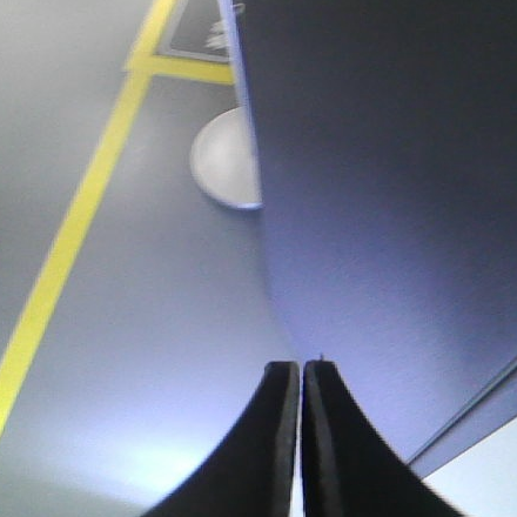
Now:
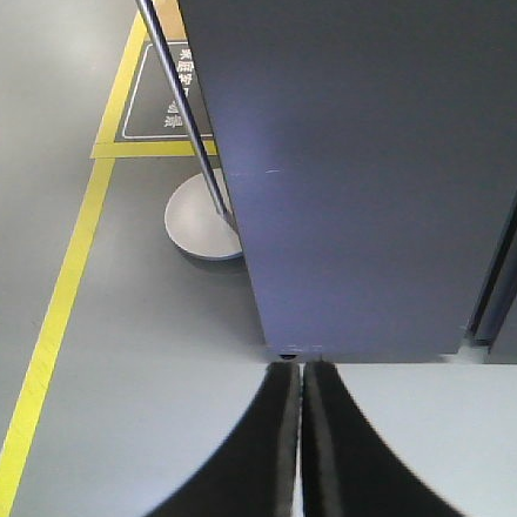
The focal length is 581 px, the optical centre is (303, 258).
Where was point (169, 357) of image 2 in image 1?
[178, 305]
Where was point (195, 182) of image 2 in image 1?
[230, 118]
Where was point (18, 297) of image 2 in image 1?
[31, 213]
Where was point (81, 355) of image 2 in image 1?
[89, 286]
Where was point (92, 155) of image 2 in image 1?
[126, 67]
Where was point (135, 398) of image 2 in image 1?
[138, 342]
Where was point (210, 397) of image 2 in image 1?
[215, 355]
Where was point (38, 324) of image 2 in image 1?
[48, 245]
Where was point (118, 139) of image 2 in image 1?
[156, 52]
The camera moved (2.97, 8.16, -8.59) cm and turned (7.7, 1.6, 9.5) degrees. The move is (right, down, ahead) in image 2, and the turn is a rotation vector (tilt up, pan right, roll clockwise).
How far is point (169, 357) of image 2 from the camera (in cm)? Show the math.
In image 1: (178, 305)
Lens distortion: small
Without the rotation = (178, 305) rotated by (-7.7, -1.6, -9.5) degrees = (174, 407)
Shift in y = 407 - 357 = 50 px
Pixels from centre = 407 - 258 = 149 px
Depth = (focal length * move down - pixels from centre * move ahead) / shift = (581 * 8.16 - 149 * (-8.59)) / 50 = (4740.96 - (-1279.91)) / 50 = 6020.87 / 50 = 120.4 cm
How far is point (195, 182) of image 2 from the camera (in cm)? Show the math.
In image 1: (230, 118)
Lens distortion: small
Without the rotation = (230, 118) rotated by (-7.7, -1.6, -9.5) degrees = (200, 213)
Shift in y = 213 - 182 = 31 px
Pixels from centre = 213 - 258 = -45 px
Depth = (focal length * move down - pixels from centre * move ahead) / shift = (581 * 8.16 - (-45) * (-8.59)) / 31 = (4740.96 - 386.55) / 31 = 4354.41 / 31 = 140.5 cm
